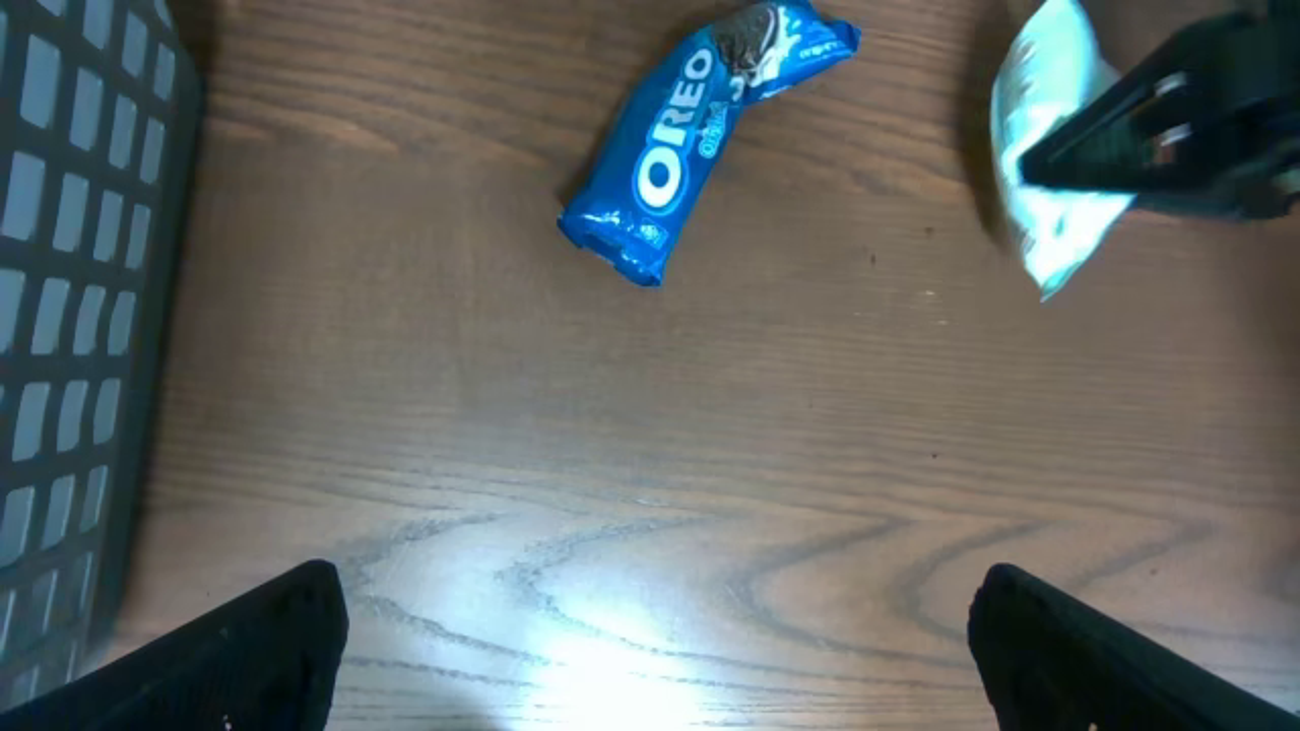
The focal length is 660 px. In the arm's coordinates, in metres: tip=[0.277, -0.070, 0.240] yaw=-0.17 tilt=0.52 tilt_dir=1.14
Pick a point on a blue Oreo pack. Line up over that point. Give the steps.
Blue Oreo pack: at (764, 49)
Going straight down, the gripper lands at: (580, 449)
Gap right in the picture ≈ 0.083 m
Gap up in the picture ≈ 0.197 m
Picture right, in the arm's axes = (cos(yaw), sin(yaw)) = (cos(-0.17), sin(-0.17)) = (0.986, -0.169)
Picture up, in the arm's axes = (-sin(yaw), cos(yaw)) = (0.169, 0.986)
Move = gap right × picture right + gap up × picture up = 0.083 × (0.986, -0.169) + 0.197 × (0.169, 0.986) = (0.115, 0.180) m
Target = tip + move = (0.277, -0.070) + (0.115, 0.180) = (0.392, 0.110) m
Distance to move = √(0.115² + 0.180²) = 0.214 m
Lined up before the move (within 0.02 m)? 0.214 ≥ 0.02, so no
